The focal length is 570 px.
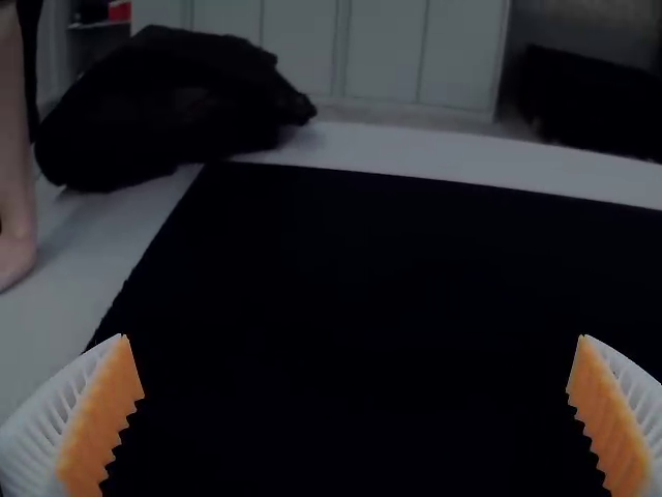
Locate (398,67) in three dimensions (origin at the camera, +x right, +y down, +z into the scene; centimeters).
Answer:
(23.1, -117.1, 333.3)

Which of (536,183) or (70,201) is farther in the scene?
(536,183)

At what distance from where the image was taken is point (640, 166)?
1.019 meters

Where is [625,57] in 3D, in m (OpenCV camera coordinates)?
(2.006, -1.527, 3.633)

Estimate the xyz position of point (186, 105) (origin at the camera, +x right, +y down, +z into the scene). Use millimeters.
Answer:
(-244, -215, 740)

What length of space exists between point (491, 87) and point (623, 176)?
2.581 metres

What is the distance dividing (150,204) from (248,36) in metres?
2.874

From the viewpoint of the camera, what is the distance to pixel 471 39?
10.466 ft

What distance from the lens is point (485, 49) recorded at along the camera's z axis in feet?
10.530

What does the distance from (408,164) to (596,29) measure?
3488 millimetres

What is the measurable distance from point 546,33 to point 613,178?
3.170m

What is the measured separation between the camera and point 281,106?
84.5 cm

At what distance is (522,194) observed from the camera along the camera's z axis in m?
0.791

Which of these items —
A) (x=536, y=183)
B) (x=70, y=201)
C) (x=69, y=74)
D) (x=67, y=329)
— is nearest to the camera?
(x=67, y=329)

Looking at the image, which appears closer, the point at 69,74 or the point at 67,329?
the point at 67,329

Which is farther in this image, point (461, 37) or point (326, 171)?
point (461, 37)

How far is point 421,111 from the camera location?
3.458 m

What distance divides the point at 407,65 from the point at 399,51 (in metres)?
0.104

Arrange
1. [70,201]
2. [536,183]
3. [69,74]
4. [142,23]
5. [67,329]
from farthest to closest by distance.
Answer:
[69,74] → [142,23] → [536,183] → [70,201] → [67,329]

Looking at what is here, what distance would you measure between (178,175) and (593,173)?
70.4 centimetres

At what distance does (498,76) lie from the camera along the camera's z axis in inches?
130.37

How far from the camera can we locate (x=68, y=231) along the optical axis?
64.6 centimetres

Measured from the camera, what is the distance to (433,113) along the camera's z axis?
11.365 ft
